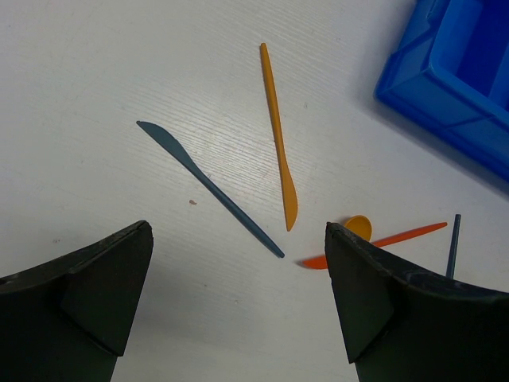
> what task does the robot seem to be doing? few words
picking up plastic utensils
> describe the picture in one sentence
Two black gripper fingers above a white surface with a dark blue knife, an orange knife, a partly hidden red-orange utensil, a small yellow-orange cup-like object, a thin dark stick-like item and a blue bin in the top right corner.
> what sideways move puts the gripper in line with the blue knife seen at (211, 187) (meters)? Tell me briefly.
Looks like 0.031 meters left.
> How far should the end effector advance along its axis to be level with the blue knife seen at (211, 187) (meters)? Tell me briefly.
Approximately 0.112 meters.
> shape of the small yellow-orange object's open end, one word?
round
